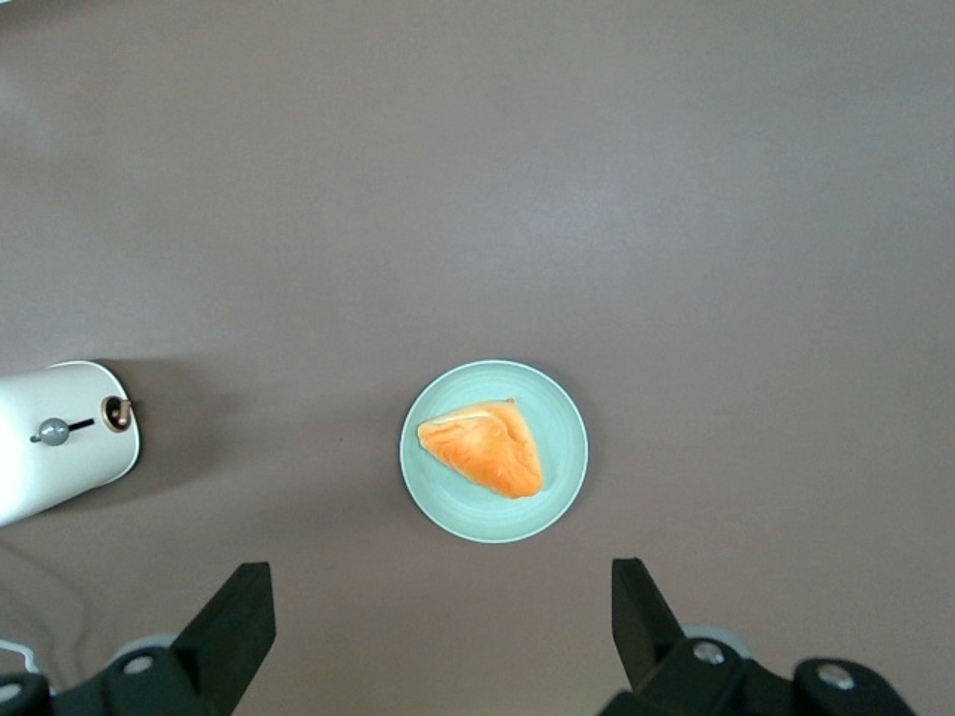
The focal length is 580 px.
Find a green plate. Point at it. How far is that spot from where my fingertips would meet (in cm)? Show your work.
Where the fingertips would meet: pixel (448, 556), depth ≈ 15.5 cm
Green plate: pixel (466, 507), depth ≈ 62.7 cm
Ahead = object depth − fingertip depth = 62.7 − 15.5 = 47.2 cm
Right of the fingertips ≈ -1.0 cm
Down from the fingertips ≈ 10.9 cm
Total distance = √(ahead² + right² + down²) = √(47.2² + (-1.0)² + 10.9²) = 48.5 cm
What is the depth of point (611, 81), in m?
0.593
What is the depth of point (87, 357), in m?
0.627
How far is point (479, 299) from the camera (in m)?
0.616
